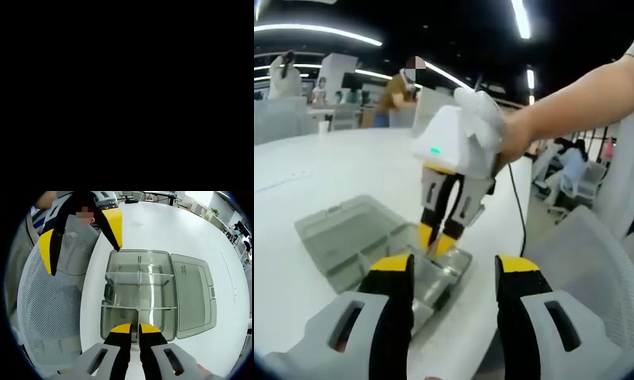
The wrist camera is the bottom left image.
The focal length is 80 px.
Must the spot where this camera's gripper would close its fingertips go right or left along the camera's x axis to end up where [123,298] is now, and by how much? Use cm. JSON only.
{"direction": "left", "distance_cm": 2.9}

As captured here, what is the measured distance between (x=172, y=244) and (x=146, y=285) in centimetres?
16.6

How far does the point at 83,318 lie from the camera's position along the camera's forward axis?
15.8cm

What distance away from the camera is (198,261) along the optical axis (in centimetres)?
14.9

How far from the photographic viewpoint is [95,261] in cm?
20.0

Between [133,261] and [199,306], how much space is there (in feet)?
0.61

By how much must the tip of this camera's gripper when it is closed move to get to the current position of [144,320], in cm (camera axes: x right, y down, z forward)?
(1.3, 1.0, 2.5)

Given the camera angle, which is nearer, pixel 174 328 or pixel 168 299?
pixel 174 328

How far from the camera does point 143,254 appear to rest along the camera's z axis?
0.16m

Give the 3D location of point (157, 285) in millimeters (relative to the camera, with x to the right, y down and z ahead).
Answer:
(54, -3, 172)

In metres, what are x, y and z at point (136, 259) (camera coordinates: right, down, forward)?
(0.009, -0.059, 0.177)

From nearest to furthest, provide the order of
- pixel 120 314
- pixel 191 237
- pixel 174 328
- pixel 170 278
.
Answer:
1. pixel 174 328
2. pixel 170 278
3. pixel 120 314
4. pixel 191 237

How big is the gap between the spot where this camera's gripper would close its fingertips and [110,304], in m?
0.06

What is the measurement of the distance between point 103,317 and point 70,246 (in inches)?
8.58

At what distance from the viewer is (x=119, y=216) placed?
0.06 metres

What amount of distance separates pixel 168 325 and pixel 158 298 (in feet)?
0.20

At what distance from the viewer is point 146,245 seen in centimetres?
20.9

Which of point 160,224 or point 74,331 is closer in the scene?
point 74,331

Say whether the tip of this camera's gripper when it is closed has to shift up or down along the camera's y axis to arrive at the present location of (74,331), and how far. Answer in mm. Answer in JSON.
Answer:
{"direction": "down", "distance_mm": 59}

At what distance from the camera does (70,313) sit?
16.1 centimetres

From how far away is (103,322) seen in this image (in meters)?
0.11

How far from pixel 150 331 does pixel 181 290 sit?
0.11 meters

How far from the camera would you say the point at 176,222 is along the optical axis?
0.26 m

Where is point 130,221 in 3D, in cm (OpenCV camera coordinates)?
(-0.7, -25.8, 25.6)

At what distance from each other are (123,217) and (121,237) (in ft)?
1.11

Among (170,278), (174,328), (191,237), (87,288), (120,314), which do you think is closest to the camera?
(174,328)

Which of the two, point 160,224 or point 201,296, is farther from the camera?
point 160,224
